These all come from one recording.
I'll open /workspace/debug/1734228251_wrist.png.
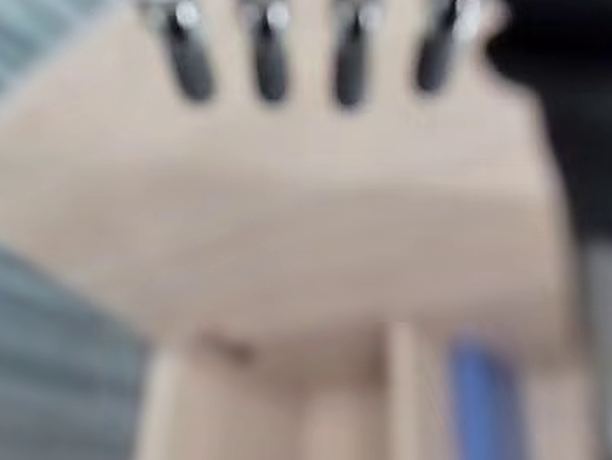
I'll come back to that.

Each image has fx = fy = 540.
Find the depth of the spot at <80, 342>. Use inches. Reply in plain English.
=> Along the camera's viewing axis, the spot at <80, 342> is 27.6 in out.
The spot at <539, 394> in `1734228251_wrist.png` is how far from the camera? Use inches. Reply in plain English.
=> Measured from the camera, the spot at <539, 394> in `1734228251_wrist.png` is 24.7 in away.
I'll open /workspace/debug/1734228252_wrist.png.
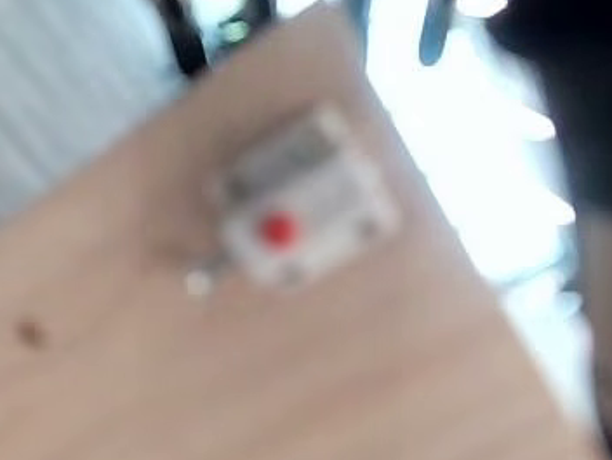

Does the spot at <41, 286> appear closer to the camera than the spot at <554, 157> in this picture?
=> nope
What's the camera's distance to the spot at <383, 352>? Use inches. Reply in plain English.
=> The range from the camera to the spot at <383, 352> is 5.3 in.
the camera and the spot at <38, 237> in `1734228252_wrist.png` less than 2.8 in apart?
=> nope
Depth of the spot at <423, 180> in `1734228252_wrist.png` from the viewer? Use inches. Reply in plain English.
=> The camera is separated from the spot at <423, 180> in `1734228252_wrist.png` by 4.9 in.
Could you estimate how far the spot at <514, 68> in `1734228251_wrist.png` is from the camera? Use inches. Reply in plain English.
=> The spot at <514, 68> in `1734228251_wrist.png` sits 2.6 in from the camera.
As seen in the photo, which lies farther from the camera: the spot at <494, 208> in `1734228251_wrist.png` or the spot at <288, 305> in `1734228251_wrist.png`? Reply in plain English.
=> Between the spot at <288, 305> in `1734228251_wrist.png` and the spot at <494, 208> in `1734228251_wrist.png`, the one that lies farther from the camera is the spot at <288, 305> in `1734228251_wrist.png`.
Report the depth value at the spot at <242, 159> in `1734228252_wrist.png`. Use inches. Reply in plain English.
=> Looking through the camera, the spot at <242, 159> in `1734228252_wrist.png` is about 4.9 in away.
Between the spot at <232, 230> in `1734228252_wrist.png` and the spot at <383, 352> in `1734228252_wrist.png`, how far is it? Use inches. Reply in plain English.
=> The direct distance between the spot at <383, 352> in `1734228252_wrist.png` and the spot at <232, 230> in `1734228252_wrist.png` works out to 1.9 in.
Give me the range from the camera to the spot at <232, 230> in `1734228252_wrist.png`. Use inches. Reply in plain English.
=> The spot at <232, 230> in `1734228252_wrist.png` sits 4.8 in from the camera.
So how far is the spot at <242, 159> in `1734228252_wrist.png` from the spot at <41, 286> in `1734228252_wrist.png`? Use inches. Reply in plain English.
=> The segment joining the spot at <242, 159> in `1734228252_wrist.png` and the spot at <41, 286> in `1734228252_wrist.png` has a length of 2.4 in.
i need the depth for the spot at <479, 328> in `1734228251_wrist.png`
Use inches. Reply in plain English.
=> The depth of the spot at <479, 328> in `1734228251_wrist.png` is 21.5 in.
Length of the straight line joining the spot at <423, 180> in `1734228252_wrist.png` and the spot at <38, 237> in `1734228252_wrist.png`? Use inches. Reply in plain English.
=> A string stretched from the spot at <423, 180> in `1734228252_wrist.png` to the spot at <38, 237> in `1734228252_wrist.png` would measure 3.6 in.
